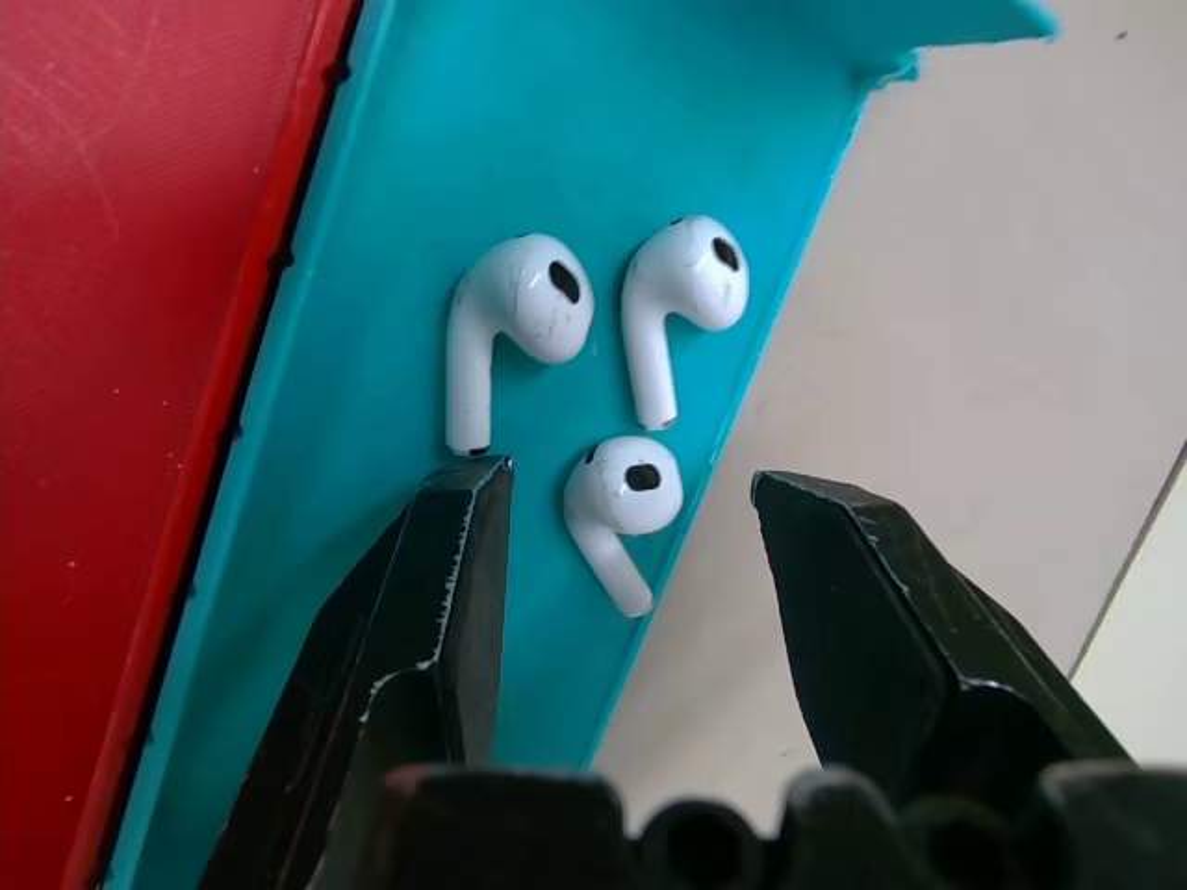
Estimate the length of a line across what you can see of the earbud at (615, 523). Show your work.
Actual size ≈ 2.3 cm
Opposite edges: (599, 581), (640, 438)
Size in the image = √((640 - 599)² + (581 - 438)²) = 149 px
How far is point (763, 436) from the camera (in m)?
0.123
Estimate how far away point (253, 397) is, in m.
0.084
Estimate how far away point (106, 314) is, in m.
0.078
